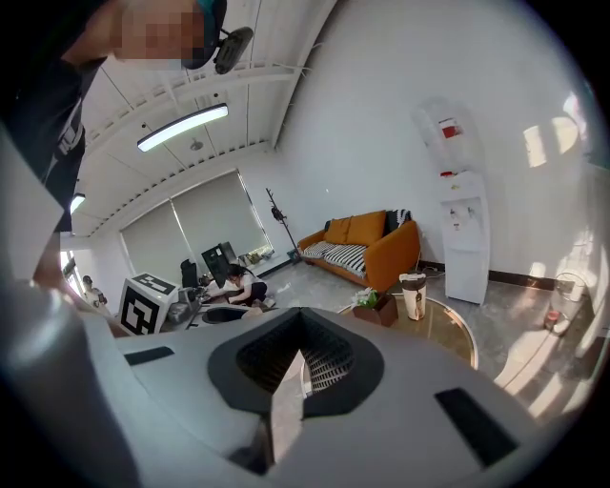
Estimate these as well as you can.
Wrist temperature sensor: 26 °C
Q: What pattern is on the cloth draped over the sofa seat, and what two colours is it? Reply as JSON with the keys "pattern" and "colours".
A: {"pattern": "stripes", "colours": ["black", "white"]}
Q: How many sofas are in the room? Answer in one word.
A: One
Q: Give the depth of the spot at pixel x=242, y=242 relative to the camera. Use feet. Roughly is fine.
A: 10 feet
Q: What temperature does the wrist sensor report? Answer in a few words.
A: 26 °C
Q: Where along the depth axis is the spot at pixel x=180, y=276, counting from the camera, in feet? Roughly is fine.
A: 9 feet
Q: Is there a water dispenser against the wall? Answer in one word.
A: Yes
